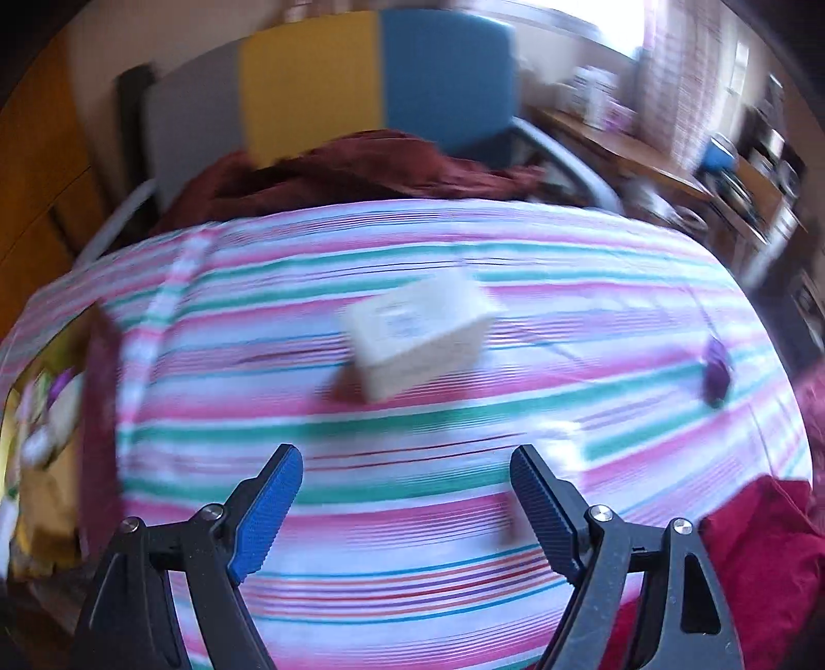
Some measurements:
(1) Determine whether the small white box is wider than 4 cm. Answer in JSON.
Solution: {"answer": true}
(2) What's the z-distance of the small white box from the camera in cm? Answer in JSON.
Solution: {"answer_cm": 19.4}
(3) How far is the striped cloth from me, looking through this camera in cm? Answer in JSON.
Solution: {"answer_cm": 16.0}
